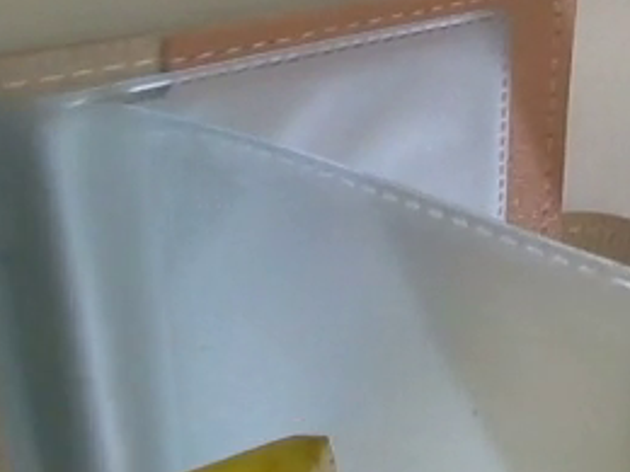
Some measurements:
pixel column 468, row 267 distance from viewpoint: 7.5cm
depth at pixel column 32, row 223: 9.8cm
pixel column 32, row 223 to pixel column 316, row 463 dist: 3.6cm
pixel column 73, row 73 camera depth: 9.7cm
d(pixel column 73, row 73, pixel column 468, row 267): 4.5cm
